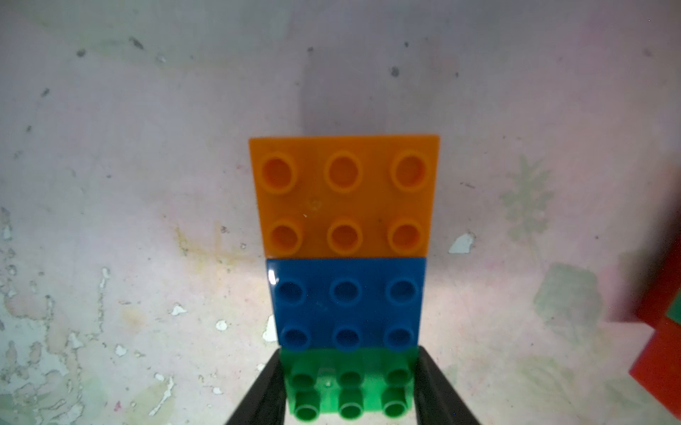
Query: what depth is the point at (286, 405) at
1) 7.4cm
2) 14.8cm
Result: 1) 7.4cm
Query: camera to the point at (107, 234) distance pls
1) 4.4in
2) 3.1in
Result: 1) 4.4in
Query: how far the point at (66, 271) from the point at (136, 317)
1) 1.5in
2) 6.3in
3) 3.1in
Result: 1) 1.5in
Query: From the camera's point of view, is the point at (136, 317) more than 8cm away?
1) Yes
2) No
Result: 1) Yes
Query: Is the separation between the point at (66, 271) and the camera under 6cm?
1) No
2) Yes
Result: 1) No
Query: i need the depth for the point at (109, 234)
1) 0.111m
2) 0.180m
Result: 1) 0.111m
